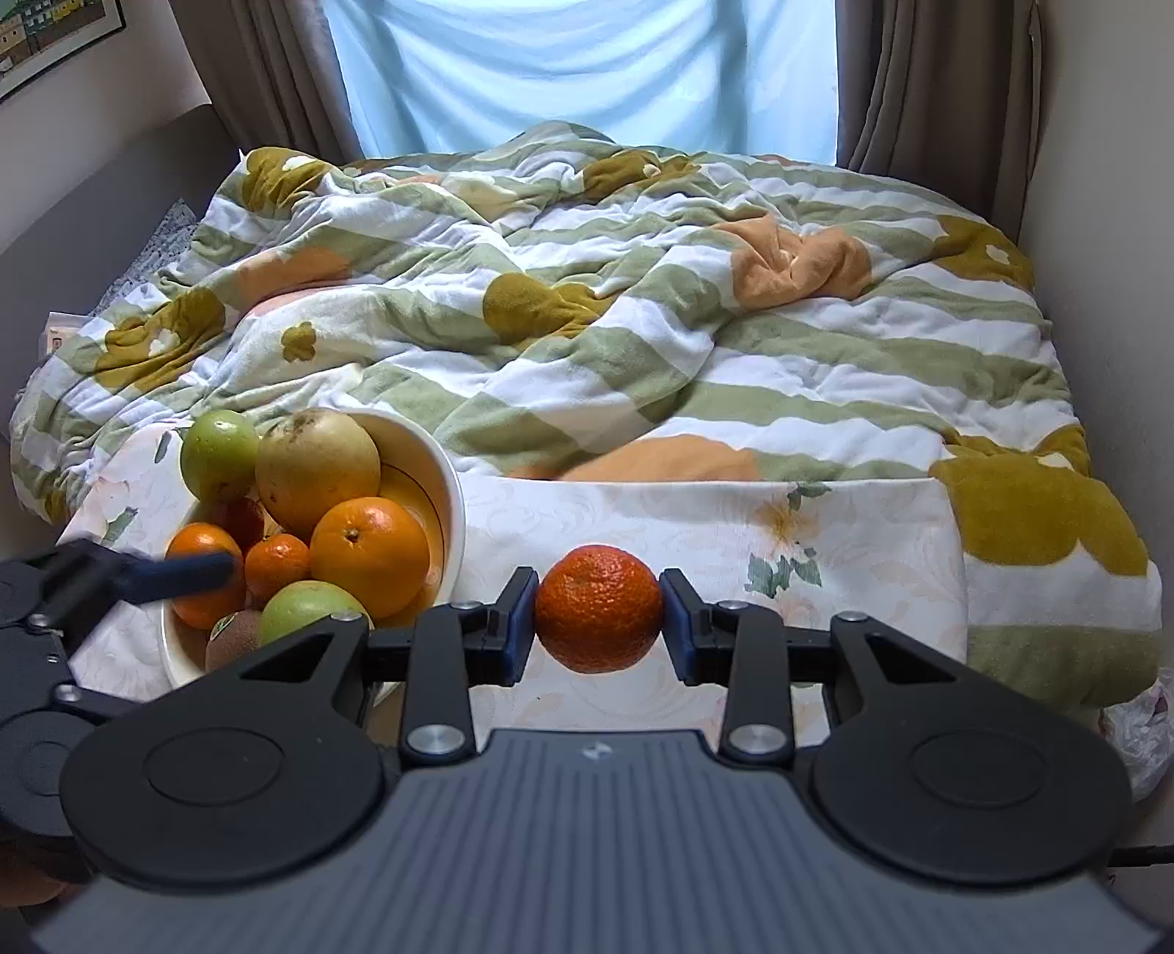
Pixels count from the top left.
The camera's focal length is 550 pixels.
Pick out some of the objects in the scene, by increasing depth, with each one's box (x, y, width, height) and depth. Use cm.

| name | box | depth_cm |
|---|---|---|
| orange fruit | [535, 545, 128, 128] | 12.1 |
| green apple | [259, 580, 112, 65] | 18.0 |
| brown kiwi | [205, 609, 55, 63] | 19.8 |
| orange fruit | [244, 533, 66, 68] | 21.6 |
| orange fruit | [310, 497, 120, 122] | 21.8 |
| orange fruit | [166, 522, 80, 108] | 21.9 |
| green apple | [180, 409, 79, 94] | 24.3 |
| white bowl | [158, 412, 308, 276] | 28.2 |
| striped floral blanket | [12, 123, 1148, 584] | 63.2 |
| gray curtain | [836, 0, 206, 238] | 76.2 |
| gray curtain | [171, 0, 191, 164] | 99.1 |
| patterned pillow | [89, 199, 110, 117] | 101.7 |
| light blue curtain | [324, 0, 514, 164] | 101.9 |

